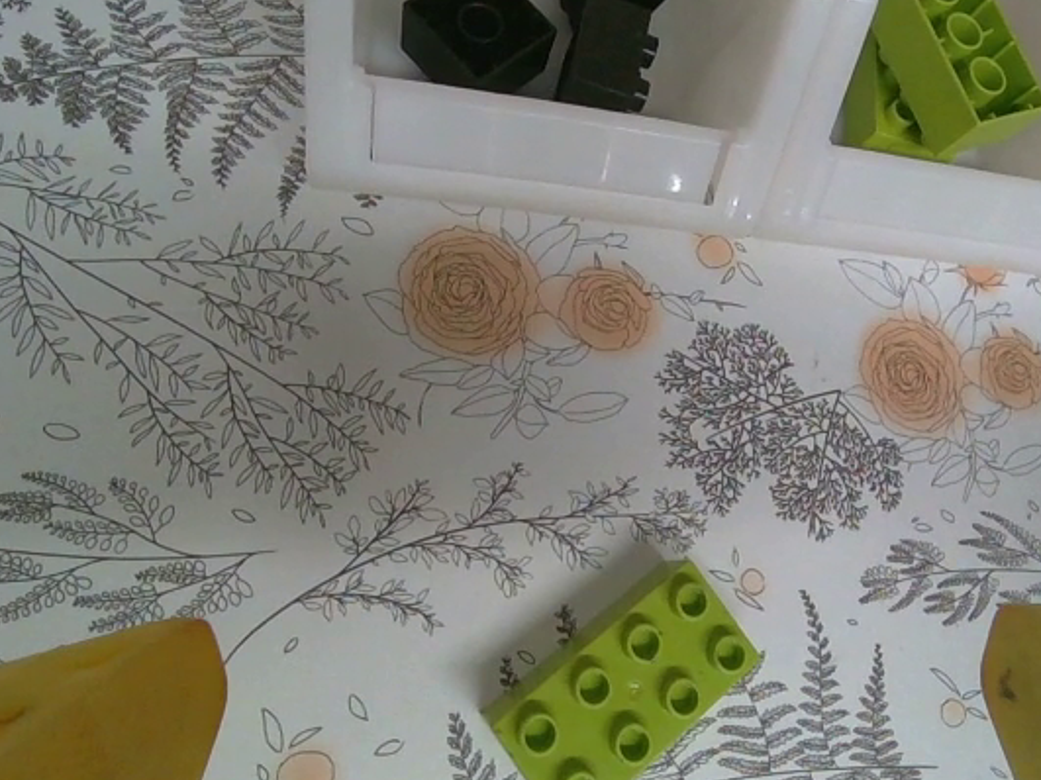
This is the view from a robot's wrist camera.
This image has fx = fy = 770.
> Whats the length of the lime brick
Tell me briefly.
around 2.5 inches
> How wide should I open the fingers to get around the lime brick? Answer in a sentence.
It measures about 1.3 inches.
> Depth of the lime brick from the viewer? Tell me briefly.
Looks like 7.2 inches.
